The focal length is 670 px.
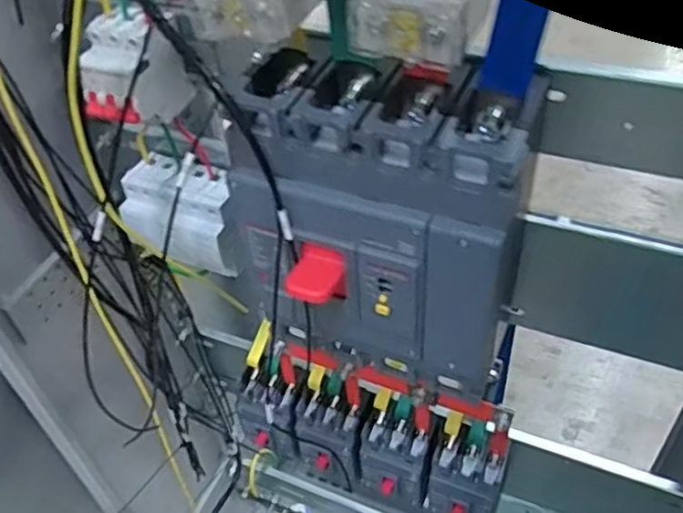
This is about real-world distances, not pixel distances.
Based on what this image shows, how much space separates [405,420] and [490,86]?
449 mm

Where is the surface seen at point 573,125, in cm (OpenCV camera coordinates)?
(15.8, -8.9, 45.9)

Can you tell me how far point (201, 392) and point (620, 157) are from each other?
73.0 centimetres

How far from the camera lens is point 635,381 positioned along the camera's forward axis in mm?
1522

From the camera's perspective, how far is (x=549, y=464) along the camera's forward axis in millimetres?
1325

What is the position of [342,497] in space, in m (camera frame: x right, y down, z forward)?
(0.001, 0.389, 1.086)

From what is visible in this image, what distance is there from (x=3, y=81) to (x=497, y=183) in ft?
1.306

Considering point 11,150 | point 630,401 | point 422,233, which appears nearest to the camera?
point 422,233

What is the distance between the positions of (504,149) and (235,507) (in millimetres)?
1134

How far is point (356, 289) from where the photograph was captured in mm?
485

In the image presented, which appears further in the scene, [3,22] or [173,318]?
[173,318]

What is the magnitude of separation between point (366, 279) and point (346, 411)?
0.346 meters

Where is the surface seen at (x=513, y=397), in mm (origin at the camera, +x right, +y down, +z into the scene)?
(379, 310, 1483)

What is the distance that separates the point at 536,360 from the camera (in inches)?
60.40

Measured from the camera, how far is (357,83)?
457mm

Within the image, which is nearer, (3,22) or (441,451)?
(3,22)

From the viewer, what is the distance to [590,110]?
449 mm

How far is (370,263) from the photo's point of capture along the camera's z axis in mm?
465

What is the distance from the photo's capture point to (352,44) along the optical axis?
38.3cm

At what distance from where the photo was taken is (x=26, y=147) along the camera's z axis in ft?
1.845

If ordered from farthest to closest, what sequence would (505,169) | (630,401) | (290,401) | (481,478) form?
(630,401), (290,401), (481,478), (505,169)

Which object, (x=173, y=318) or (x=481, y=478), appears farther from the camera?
(x=173, y=318)

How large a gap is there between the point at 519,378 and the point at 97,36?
4.041ft
